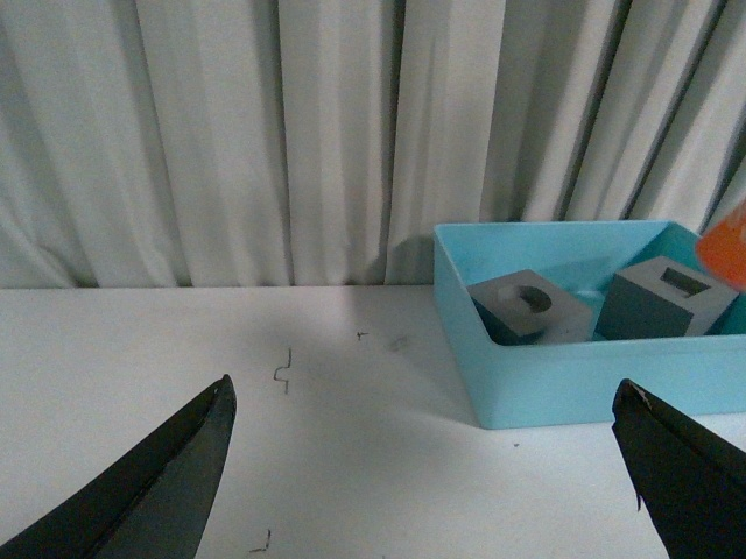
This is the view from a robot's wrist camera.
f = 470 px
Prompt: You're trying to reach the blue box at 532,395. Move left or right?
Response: Easy: right.

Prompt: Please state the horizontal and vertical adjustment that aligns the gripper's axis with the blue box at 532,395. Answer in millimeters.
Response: Go 125 mm to the right and 205 mm down.

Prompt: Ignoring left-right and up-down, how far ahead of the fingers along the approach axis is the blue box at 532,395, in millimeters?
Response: Roughly 214 mm ahead of the tips.

